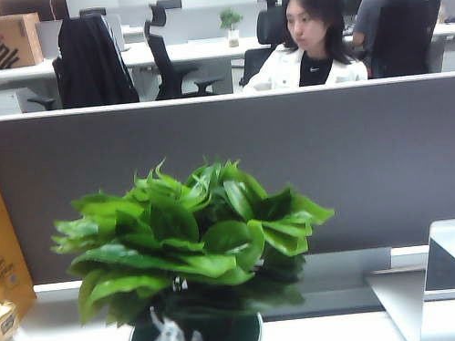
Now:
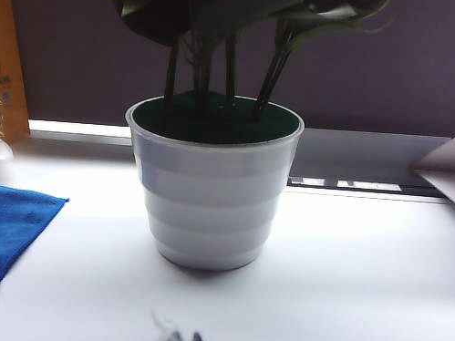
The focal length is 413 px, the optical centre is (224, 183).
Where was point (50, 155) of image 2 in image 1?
[59, 324]
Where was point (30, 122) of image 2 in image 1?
[35, 287]
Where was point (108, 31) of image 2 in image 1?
hidden
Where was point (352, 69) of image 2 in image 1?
hidden
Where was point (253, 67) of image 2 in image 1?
hidden
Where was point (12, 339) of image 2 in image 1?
out of view
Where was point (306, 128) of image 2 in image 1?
hidden
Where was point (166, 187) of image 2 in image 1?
out of view
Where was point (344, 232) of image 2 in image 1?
out of view
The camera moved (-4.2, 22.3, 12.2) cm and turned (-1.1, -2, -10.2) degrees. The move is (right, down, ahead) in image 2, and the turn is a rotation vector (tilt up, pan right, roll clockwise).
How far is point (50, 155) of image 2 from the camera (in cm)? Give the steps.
Same point in image 1: (59, 324)
Lens distortion: small
With the camera's turn undone = (59, 324) rotated by (1.1, 2, 10.2) degrees = (55, 284)
Shift in y = 284 - 155 = 129 px
Pixels from centre = 284 - 183 = 101 px
Depth = (focal length · move down - pixels from centre · move ahead) / shift = (413 · 22.3 - 101 · 12.2) / 129 = (9209.9 - 1232.2) / 129 = 7977.7 / 129 = 61.8 cm
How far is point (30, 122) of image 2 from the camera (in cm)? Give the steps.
Same point in image 1: (35, 287)
Lens distortion: small
With the camera's turn undone = (35, 287) rotated by (1.1, 2, 10.2) degrees = (38, 244)
Shift in y = 244 - 122 = 122 px
Pixels from centre = 244 - 183 = 61 px
Depth = (focal length · move down - pixels from centre · move ahead) / shift = (413 · 22.3 - 61 · 12.2) / 122 = (9209.9 - 744.2) / 122 = 8465.7 / 122 = 69.4 cm
